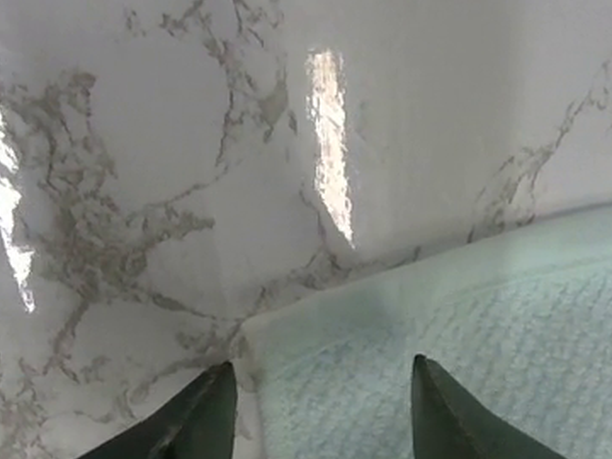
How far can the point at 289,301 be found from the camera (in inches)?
5.79

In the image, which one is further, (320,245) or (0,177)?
(320,245)

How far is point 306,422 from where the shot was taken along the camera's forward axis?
155 mm

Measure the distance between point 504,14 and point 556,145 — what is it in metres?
0.032

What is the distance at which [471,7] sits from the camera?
0.134 metres

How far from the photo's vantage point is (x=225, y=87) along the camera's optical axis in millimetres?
128

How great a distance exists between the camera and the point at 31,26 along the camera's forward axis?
117 mm

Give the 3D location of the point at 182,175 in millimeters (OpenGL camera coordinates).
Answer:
(-24, 10, -132)

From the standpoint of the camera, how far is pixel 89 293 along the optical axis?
135mm

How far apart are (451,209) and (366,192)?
0.021 metres

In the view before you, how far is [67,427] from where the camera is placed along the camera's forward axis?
0.145m

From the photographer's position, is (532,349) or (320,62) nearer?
(320,62)

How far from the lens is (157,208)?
0.435 ft

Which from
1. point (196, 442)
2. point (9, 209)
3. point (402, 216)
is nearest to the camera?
point (196, 442)

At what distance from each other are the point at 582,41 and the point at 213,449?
0.111 m

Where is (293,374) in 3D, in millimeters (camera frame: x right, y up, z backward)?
(-3, -34, -152)

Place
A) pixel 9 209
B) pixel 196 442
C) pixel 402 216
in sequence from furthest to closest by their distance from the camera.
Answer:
pixel 402 216 > pixel 9 209 > pixel 196 442

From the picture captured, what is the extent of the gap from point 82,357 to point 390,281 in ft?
0.226

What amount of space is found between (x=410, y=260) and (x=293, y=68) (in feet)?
0.165

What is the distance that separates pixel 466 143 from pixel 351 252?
0.034 meters

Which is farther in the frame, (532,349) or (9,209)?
(532,349)

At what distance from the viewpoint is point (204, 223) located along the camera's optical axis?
0.446 ft

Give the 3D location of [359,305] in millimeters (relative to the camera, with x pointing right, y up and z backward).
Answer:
(12, -17, -151)
